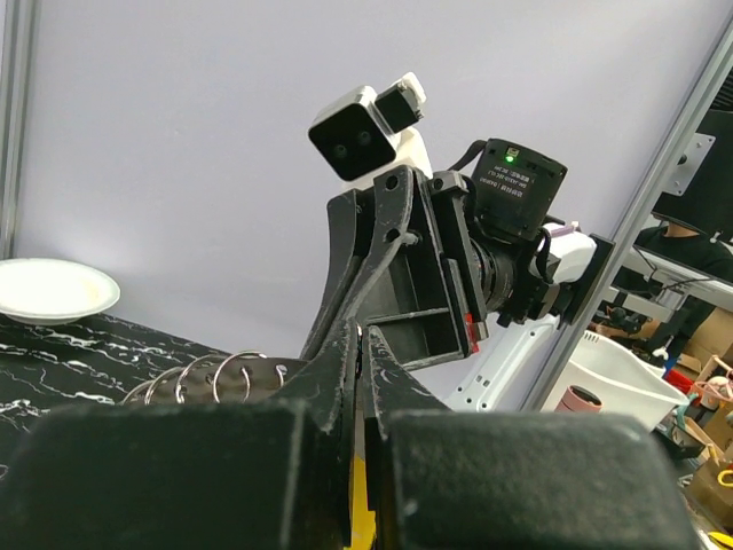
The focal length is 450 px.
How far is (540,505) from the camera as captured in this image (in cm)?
3.1

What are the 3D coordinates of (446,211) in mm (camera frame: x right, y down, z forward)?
(41, -36, 238)

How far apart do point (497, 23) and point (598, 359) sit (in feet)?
2.849

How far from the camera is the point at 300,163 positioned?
750 millimetres

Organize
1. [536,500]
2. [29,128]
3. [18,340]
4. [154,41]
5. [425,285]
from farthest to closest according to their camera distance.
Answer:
1. [29,128]
2. [154,41]
3. [18,340]
4. [425,285]
5. [536,500]

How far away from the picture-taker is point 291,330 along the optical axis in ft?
2.790

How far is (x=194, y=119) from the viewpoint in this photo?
0.731m

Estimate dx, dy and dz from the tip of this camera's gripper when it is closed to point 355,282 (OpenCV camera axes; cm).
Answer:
(-0.4, -1.8, 5.8)

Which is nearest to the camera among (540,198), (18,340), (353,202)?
(353,202)

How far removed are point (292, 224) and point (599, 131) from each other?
533mm

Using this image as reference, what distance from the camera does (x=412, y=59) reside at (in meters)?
0.692

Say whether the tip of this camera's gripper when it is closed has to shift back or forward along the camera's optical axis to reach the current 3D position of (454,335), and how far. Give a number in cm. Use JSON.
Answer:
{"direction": "forward", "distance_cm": 6.5}

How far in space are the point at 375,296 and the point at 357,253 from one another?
37 millimetres

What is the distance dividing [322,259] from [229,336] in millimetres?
239

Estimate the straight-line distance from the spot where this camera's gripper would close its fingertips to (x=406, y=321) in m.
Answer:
0.065

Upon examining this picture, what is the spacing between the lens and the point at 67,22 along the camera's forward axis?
688mm

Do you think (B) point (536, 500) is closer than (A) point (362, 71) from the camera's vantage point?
Yes

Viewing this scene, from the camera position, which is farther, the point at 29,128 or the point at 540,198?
the point at 29,128

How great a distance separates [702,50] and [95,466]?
91.6 cm

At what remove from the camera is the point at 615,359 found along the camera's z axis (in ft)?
3.720

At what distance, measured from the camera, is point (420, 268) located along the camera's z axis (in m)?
0.225

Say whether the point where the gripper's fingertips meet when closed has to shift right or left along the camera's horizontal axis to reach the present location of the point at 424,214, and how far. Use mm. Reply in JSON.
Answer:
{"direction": "right", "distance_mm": 30}

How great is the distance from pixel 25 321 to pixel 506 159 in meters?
0.745

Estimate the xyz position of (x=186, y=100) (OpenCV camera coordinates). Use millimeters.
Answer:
(-296, -291, 722)

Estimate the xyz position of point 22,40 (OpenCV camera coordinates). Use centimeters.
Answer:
(-53.6, -37.0, 68.7)

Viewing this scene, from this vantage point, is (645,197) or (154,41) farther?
(645,197)

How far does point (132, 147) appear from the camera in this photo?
2.453 ft
